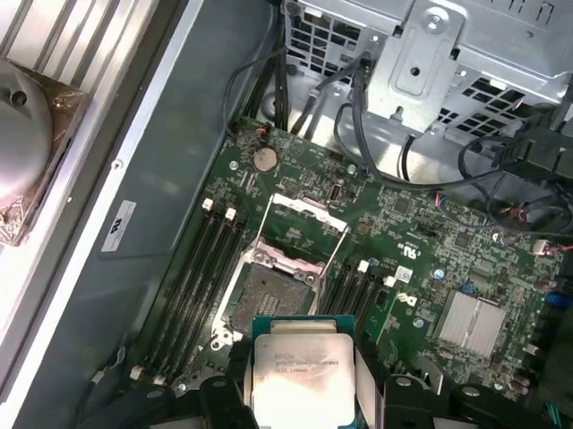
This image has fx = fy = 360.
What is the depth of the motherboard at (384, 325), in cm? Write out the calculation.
Actual size ≈ 30.8 cm
Opposite edges: (180, 243), (527, 383)
Apparent size = √((527 − 180)² + (383 − 243)²) = 374 px
Depth = focal length × actual size ÷ apparent size = 360 × 30.8 ÷ 374 = 29.6 cm
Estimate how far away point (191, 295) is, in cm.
29.9
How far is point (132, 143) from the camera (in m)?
0.158
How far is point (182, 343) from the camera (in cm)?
29.7
